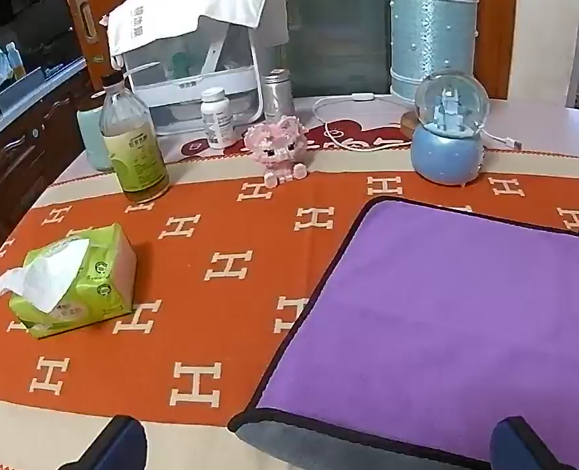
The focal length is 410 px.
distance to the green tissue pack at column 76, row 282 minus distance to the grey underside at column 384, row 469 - 13.7cm
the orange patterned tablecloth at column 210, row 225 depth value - 51.4cm
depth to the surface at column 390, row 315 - 36.2cm
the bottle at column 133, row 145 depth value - 52.6cm
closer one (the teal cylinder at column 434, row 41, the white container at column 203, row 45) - the teal cylinder
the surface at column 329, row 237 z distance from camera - 46.8cm
